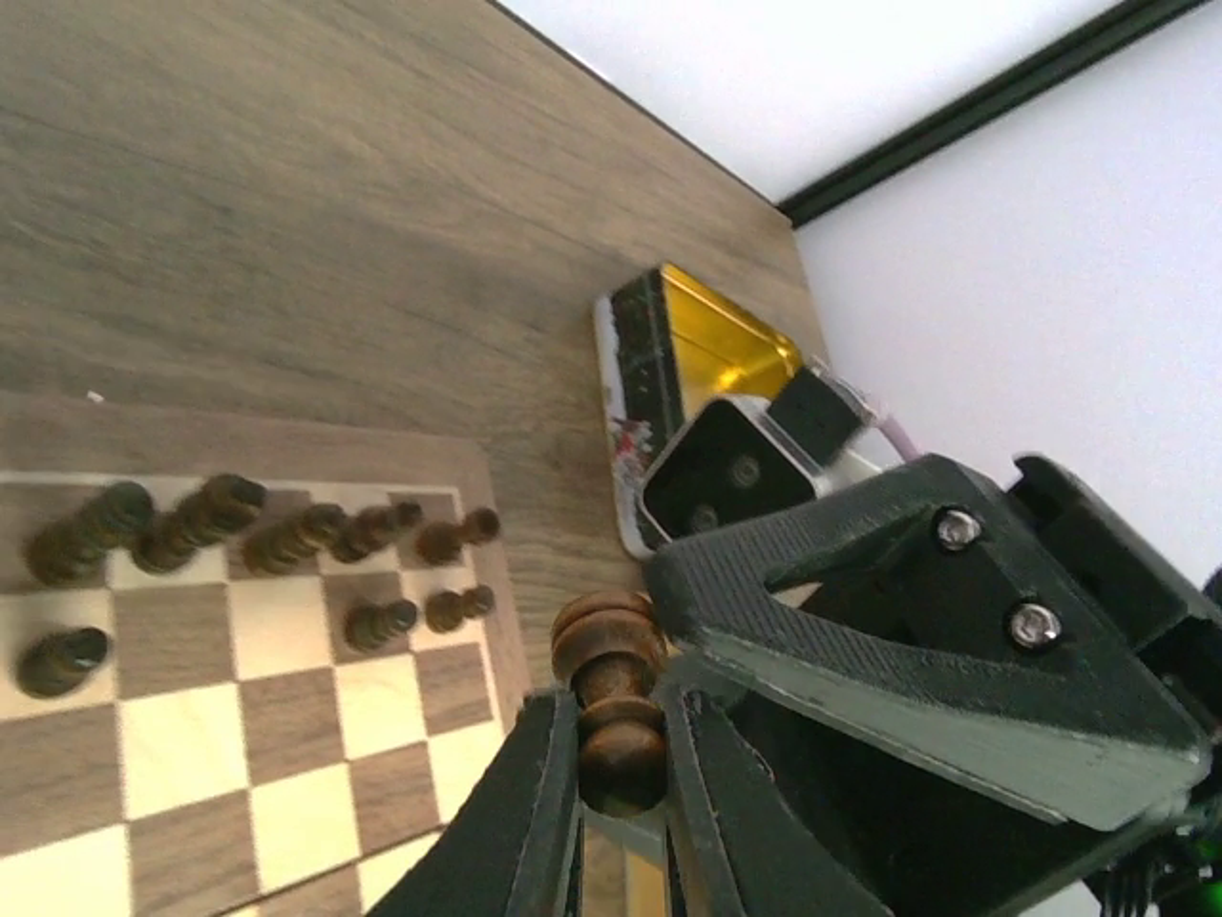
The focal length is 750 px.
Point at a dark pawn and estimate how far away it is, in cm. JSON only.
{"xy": [65, 658], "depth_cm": 16.7}
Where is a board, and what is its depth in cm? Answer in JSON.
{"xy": [249, 768], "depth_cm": 21.1}
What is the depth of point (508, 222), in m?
0.43
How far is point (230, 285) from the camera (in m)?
0.28
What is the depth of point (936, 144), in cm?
76.1
